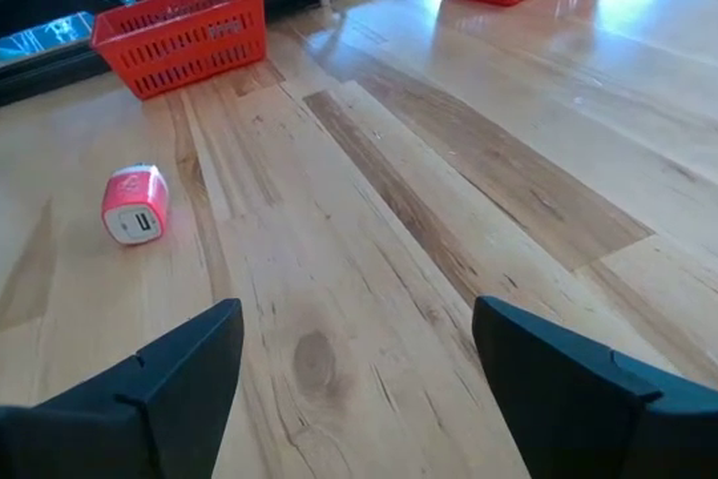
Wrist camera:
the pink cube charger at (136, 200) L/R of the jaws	left
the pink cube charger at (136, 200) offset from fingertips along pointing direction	12.1 cm
